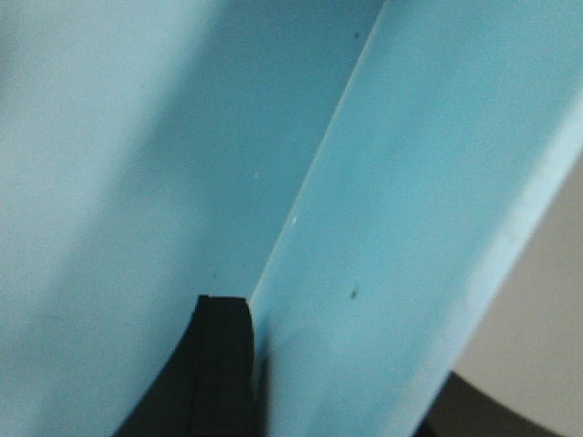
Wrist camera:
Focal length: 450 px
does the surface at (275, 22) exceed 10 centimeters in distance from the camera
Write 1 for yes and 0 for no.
1

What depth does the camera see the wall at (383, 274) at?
Depth: 7.6 centimeters.

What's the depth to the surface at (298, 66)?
The surface at (298, 66) sits about 16.9 centimeters away.

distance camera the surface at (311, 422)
The camera is 7.6 centimeters from the surface at (311, 422).

